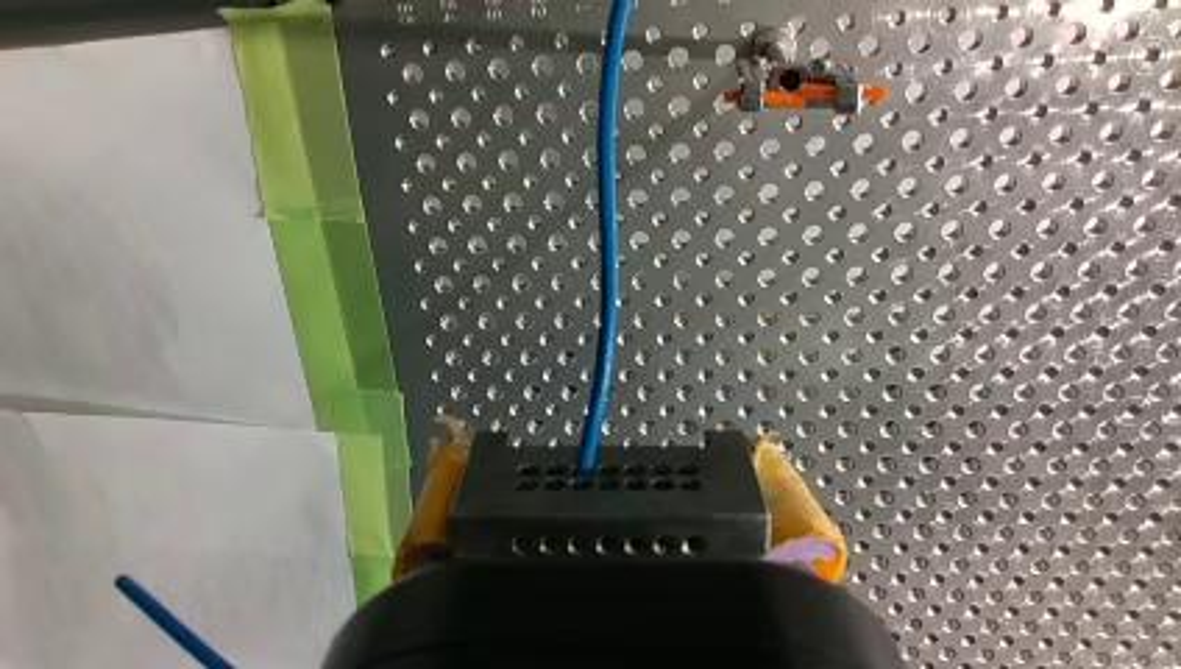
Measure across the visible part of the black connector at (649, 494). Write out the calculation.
Real size ≈ 4.3 cm
Endpoints: (458, 494), (761, 494)
Size in pixels = 761 - 458 = 303 px
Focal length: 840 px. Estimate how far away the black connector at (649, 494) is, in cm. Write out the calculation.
Depth = focal length × real size / size in pixels = 840 × 4.3 / 303 = 11.9 cm
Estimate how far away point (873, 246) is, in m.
0.385
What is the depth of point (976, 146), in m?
0.363
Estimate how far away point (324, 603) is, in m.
0.518
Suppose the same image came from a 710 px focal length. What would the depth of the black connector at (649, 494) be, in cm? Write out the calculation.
Depth = focal length × real size / size in pixels = 710 × 4.3 / 303 = 10.1 cm
